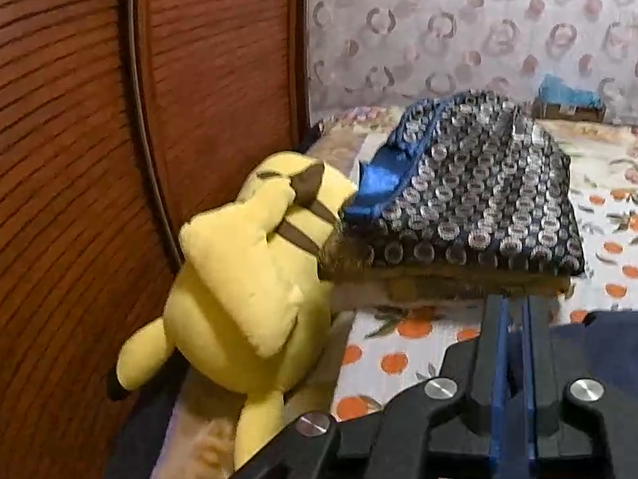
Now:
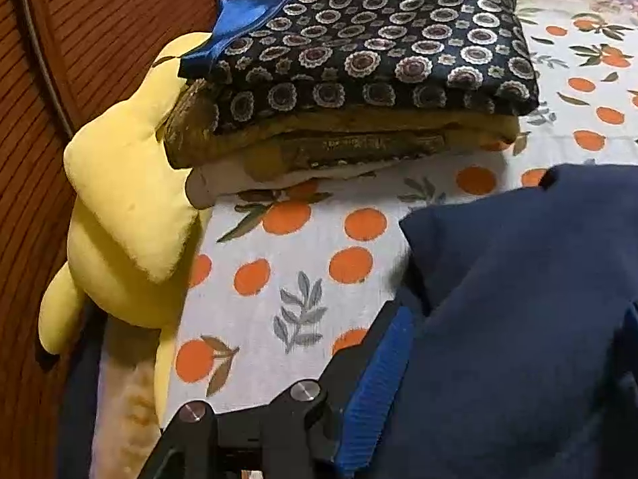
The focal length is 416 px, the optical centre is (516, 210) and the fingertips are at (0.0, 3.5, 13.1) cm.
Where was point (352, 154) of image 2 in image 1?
[463, 293]
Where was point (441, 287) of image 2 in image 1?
[524, 378]
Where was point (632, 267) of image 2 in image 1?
[634, 369]
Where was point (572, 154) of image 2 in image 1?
[603, 301]
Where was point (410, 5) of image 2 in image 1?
[501, 192]
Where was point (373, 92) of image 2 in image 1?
[484, 258]
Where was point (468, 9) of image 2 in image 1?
[540, 200]
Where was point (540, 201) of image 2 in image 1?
[584, 334]
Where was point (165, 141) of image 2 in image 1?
[319, 261]
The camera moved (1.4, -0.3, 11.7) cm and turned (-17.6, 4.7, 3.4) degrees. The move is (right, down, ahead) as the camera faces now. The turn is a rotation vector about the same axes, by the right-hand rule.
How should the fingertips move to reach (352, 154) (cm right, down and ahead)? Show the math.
In image 1: (463, 293)
Lens distortion: too large to triangulate
Depth by eye ~ 18.5 cm
Right of the camera ~ -7.8 cm
Down from the camera ~ -2.7 cm
Offset = (right, down, depth) - fingertips = (-7.8, -2.7, 18.5) - (0.0, 3.5, 13.1) = (-7.8, -6.2, 5.4) cm
Between the fingers? no
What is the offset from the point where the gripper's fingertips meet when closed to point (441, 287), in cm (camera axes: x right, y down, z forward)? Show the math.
In image 1: (524, 378)
Lens distortion: small
Corrected for the turn = (524, 378) rotated by (17.6, -4.7, -3.4) degrees = (496, 242)
Shift in x = 496 - 441 = 55 px
Pixels from centre = 496 - 516 = -20 px
Depth = (focal length * move right - pixels from centre * move ahead) / shift = (416 * 1.4 - (-20) * 11.7) / 55 = (582.4 - (-234)) / 55 = 816.4 / 55 = 14.8 cm
Right of the camera = (x - centre x) * depth / focal length = (441 - 516) * 14.8 / 416 = -2.7 cm
Down from the camera = (y - centre y) * depth / focal length = (287 - 210) * 14.8 / 416 = 2.7 cm
Offset = (right, down, depth) - fingertips = (-2.7, 2.7, 14.8) - (0.0, 3.5, 13.1) = (-2.7, -0.8, 1.7) cm
Between the fingers? no
